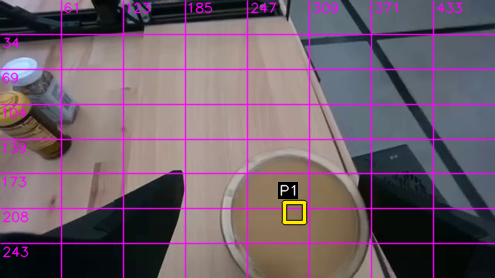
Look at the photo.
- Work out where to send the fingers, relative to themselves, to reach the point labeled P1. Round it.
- right: 1 centimeter, down: 1 centimeter, back: 1 centimeter
